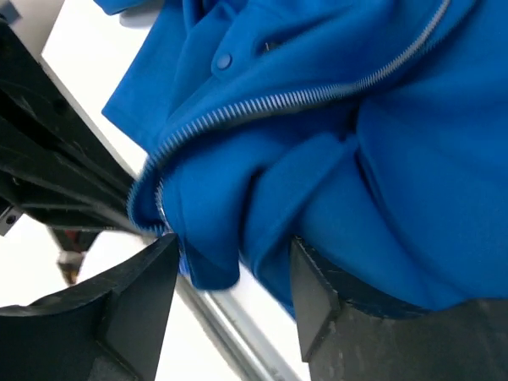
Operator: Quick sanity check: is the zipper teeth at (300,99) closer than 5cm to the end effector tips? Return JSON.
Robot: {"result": false}
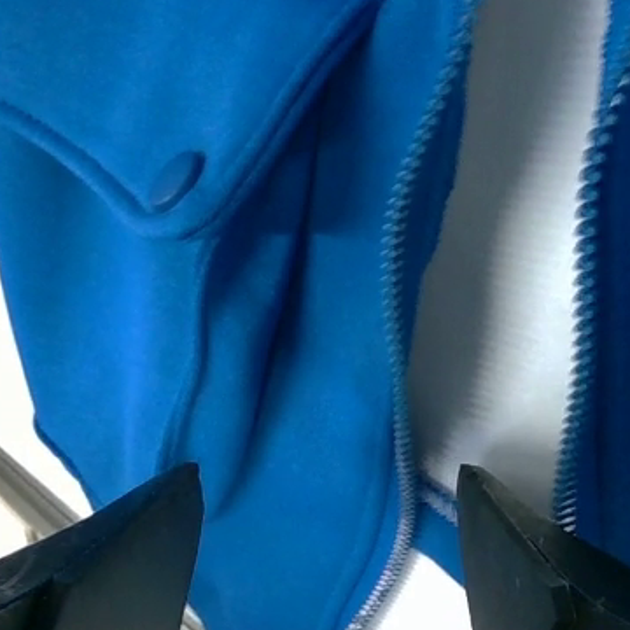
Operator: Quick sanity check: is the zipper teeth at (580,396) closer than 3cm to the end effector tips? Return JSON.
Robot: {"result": false}
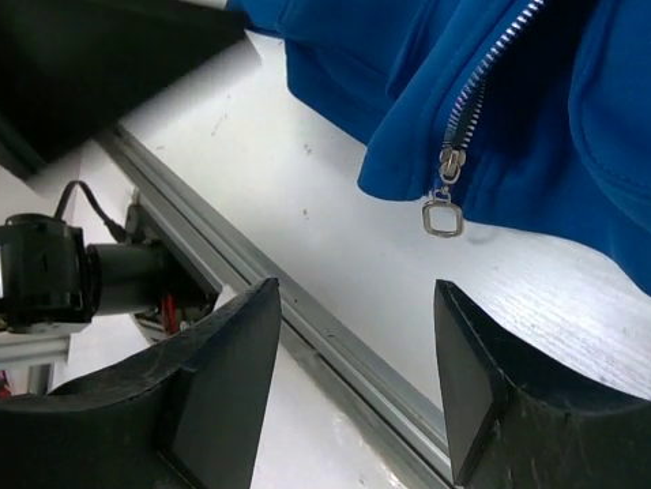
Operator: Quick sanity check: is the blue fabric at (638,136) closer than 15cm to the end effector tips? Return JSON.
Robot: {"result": true}
